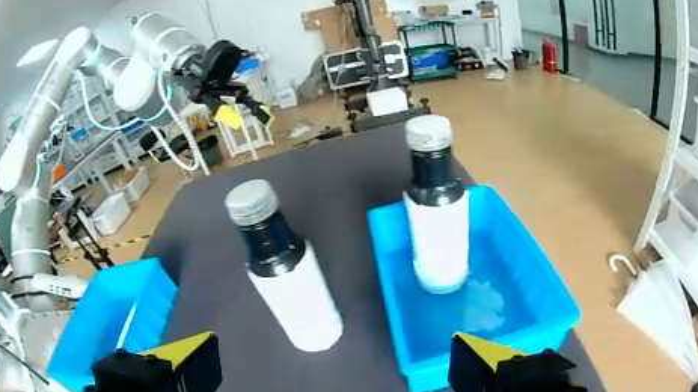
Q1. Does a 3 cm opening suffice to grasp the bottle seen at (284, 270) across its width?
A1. no

